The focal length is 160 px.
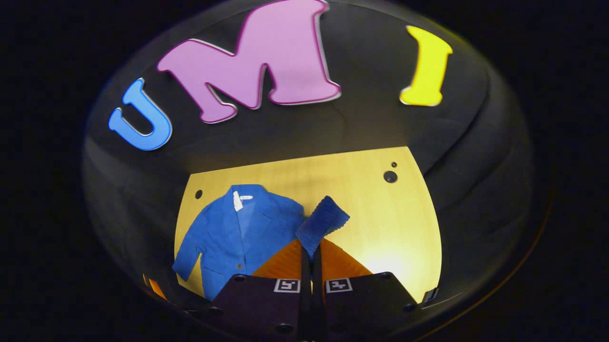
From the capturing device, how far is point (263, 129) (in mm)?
439

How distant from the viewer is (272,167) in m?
0.638

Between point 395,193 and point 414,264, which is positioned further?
point 395,193

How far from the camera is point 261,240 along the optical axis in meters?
0.450

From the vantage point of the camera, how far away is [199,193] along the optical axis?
2.089ft

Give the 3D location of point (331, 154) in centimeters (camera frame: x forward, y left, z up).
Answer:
(61.7, -10.8, 9.7)

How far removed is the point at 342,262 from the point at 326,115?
0.409 m

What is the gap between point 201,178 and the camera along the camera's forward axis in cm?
69.1

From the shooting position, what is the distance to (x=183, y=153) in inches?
19.06

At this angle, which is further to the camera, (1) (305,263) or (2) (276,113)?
(2) (276,113)

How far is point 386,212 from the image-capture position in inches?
17.36

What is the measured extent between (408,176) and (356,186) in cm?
22.4

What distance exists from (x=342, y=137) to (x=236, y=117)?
0.354m

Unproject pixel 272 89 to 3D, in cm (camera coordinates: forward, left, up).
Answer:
(28.7, 7.5, 21.8)

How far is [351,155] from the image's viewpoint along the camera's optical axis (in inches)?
23.68

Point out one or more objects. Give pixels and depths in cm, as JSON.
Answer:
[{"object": "blue button-up jacket", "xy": [238, 228], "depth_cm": 49.3}, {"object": "yellow wooden table", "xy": [380, 223], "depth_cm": 42.2}]

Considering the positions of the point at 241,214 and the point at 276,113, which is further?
the point at 241,214

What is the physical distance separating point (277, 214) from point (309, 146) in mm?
300
